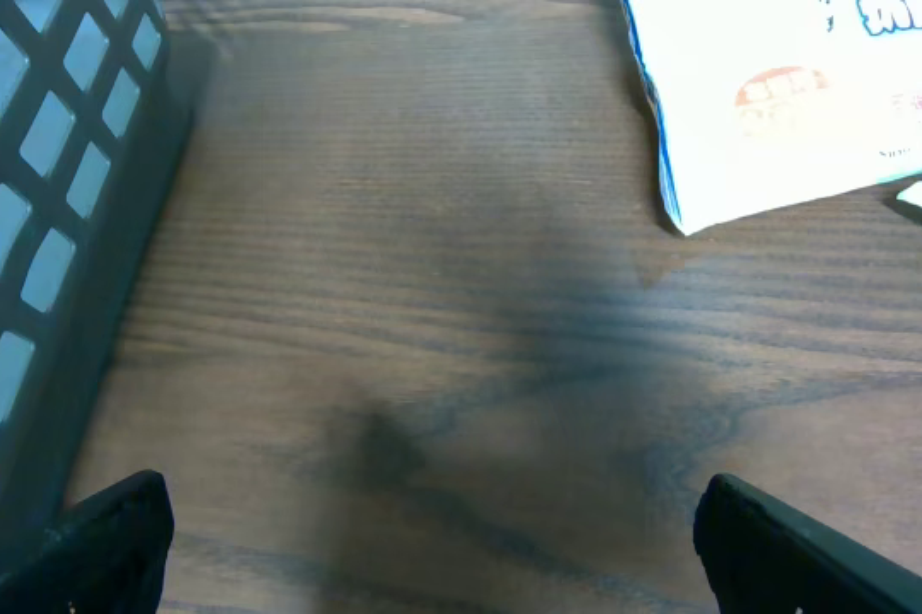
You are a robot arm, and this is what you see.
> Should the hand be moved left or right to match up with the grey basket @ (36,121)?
Left.
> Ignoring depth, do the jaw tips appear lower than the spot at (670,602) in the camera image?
No.
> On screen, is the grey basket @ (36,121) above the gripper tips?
Yes.
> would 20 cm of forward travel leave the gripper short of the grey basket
No.
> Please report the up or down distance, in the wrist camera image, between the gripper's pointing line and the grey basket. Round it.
5 cm up.
